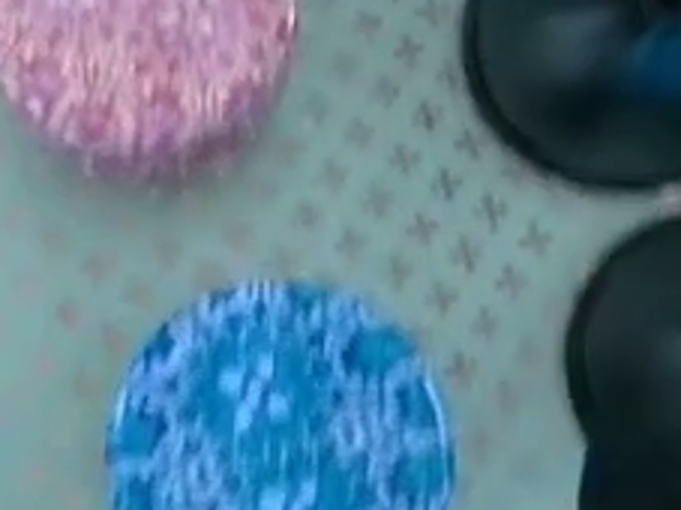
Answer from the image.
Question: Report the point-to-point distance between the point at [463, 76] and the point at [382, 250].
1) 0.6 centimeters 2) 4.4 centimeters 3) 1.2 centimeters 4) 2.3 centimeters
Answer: 2

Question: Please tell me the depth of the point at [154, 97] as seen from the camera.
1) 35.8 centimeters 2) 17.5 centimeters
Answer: 2

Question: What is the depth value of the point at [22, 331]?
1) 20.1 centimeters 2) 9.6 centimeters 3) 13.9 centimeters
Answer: 1

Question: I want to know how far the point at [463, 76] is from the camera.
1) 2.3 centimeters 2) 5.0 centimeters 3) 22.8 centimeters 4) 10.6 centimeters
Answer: 3

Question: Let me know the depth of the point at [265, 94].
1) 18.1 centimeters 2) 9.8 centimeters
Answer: 1

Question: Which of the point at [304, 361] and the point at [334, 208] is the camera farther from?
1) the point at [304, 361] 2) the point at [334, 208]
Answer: 2

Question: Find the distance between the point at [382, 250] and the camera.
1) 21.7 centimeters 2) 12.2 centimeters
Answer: 1

